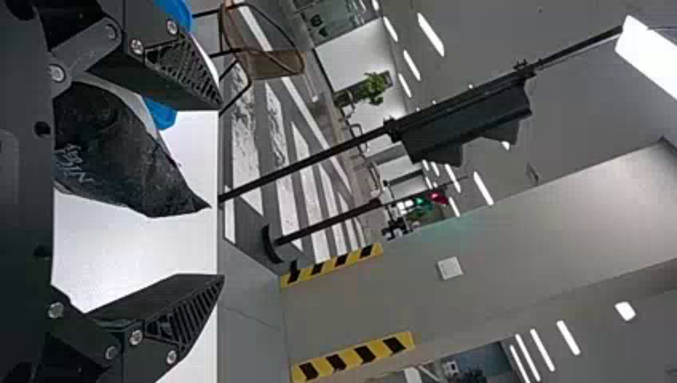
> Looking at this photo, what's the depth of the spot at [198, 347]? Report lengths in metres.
0.42
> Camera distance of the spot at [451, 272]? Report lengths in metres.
2.17
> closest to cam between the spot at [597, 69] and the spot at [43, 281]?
spot at [43, 281]
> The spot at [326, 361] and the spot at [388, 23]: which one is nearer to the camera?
spot at [326, 361]
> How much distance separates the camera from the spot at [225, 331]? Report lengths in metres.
1.72
